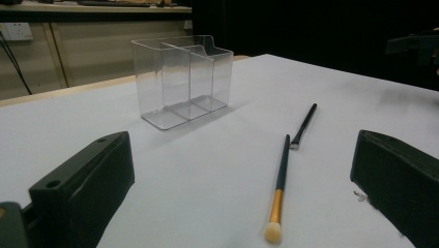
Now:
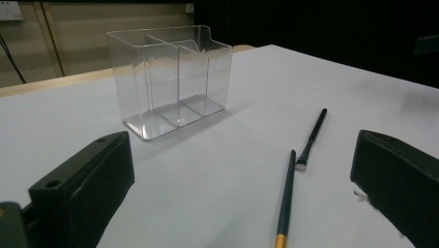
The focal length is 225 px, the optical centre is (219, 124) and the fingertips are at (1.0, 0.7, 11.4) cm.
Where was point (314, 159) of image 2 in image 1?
[306, 141]
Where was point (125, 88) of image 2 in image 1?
[145, 86]
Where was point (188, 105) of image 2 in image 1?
[197, 104]
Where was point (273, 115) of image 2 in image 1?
[270, 110]
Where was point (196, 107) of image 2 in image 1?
[203, 105]
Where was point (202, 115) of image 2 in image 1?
[209, 110]
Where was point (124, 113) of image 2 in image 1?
[143, 109]
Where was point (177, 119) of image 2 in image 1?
[188, 114]
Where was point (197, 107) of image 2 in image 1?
[204, 105]
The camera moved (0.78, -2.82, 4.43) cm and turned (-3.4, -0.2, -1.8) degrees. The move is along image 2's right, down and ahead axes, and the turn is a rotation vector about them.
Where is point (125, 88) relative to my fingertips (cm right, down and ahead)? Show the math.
Match in image 1: (145, 86)
Lens distortion: small
With the camera's turn undone = (145, 86) rotated by (3.4, 0.2, 1.8) degrees = (146, 70)
Shift in x = 146 − 125 = 21 px
Pixels from centre = 146 − 219 = -73 px
Depth = (focal length × move right − pixels from centre × move ahead) / shift = (225 × 0.78 − (-73) × 4.43) / 21 = (175.5 − (-323.39)) / 21 = 498.89 / 21 = 23.8 cm
Right of the camera = (x − centre x) × depth / focal length = (125 − 219) × 23.8 / 225 = -9.9 cm
Down from the camera = (y − centre y) × depth / focal length = (88 − 124) × 23.8 / 225 = -3.8 cm
From the fingertips = (right, down, depth) − fingertips = (-9.9, -3.8, 23.8) − (1.0, 0.7, 11.4) = (-10.9, -4.5, 12.4) cm
Would the fingertips close on that exact spot? no
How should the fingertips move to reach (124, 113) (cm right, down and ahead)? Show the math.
Match in image 1: (143, 109)
Lens distortion: small
With the camera's turn undone = (143, 109) rotated by (3.4, 0.2, 1.8) degrees = (144, 93)
Shift in x = 144 − 124 = 20 px
Pixels from centre = 144 − 219 = -75 px
Depth = (focal length × move right − pixels from centre × move ahead) / shift = (225 × 0.78 − (-75) × 4.43) / 20 = (175.5 − (-332.25)) / 20 = 507.75 / 20 = 25.4 cm
Right of the camera = (x − centre x) × depth / focal length = (124 − 219) × 25.4 / 225 = -10.7 cm
Down from the camera = (y − centre y) × depth / focal length = (113 − 124) × 25.4 / 225 = -1.2 cm
From the fingertips = (right, down, depth) − fingertips = (-10.7, -1.2, 25.4) − (1.0, 0.7, 11.4) = (-11.7, -1.9, 14.0) cm
Would the fingertips close on that exact spot? no
